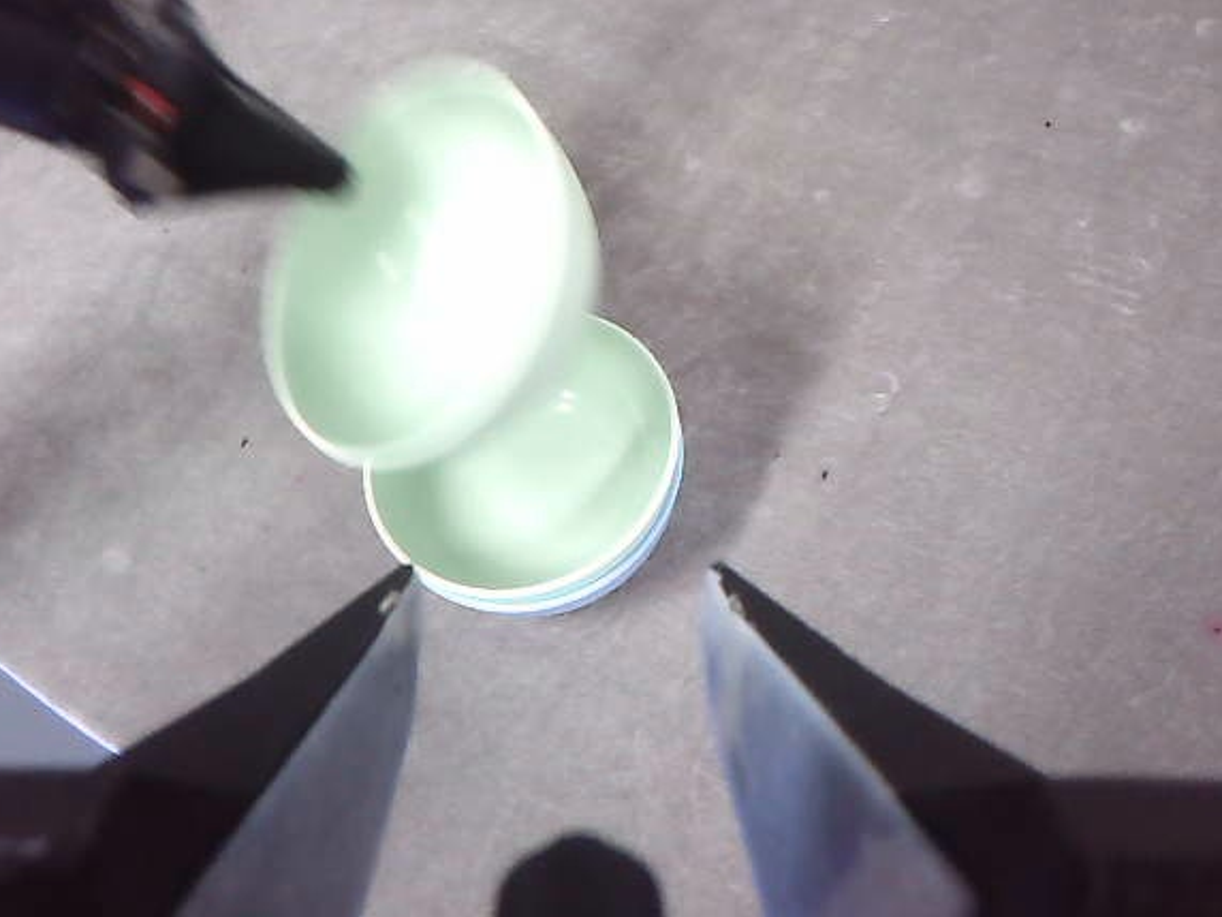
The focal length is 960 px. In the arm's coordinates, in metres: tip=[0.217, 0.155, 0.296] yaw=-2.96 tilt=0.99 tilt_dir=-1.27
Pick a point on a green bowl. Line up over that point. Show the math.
Green bowl: pixel (430, 289)
Going straight down, the gripper lands at: (681, 898)
Gap right in the picture ≈ -0.080 m
Gap up in the picture ≈ 0.201 m
Picture right, in the arm's axes = (cos(yaw), sin(yaw)) = (cos(-2.96), sin(-2.96)) = (-0.984, -0.181)
Picture up, in the arm's axes = (-sin(yaw), cos(yaw)) = (0.181, -0.984)
Move = gap right × picture right + gap up × picture up = -0.080 × (-0.984, -0.181) + 0.201 × (0.181, -0.984) = (0.115, -0.183) m
New position = tip + move = (0.217, 0.155) + (0.115, -0.183) = (0.332, -0.028) m
Length of the move = √(0.115² + (-0.183)²) = 0.216 m
Already lined up (within 0.02 m)? 0.216 ≥ 0.02, so no
